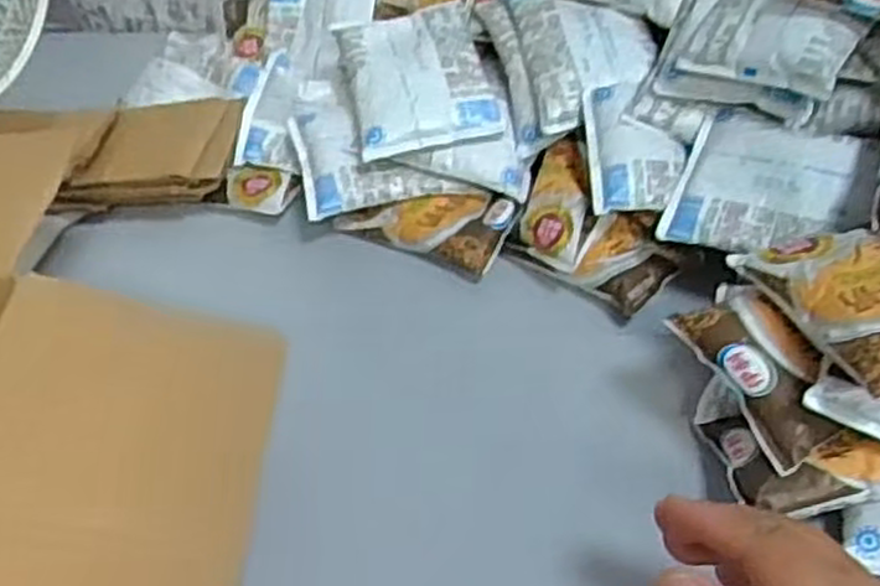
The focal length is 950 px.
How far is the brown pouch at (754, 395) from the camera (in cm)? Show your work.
Endpoints: (679, 313), (797, 468)
Real size ≈ 9.5 cm
Size in the image = √((797 − 679)² + (468 − 313)²) = 195 px
Depth = focal length × real size ÷ size in the image = 950 × 9.5 ÷ 195 = 46.3 cm
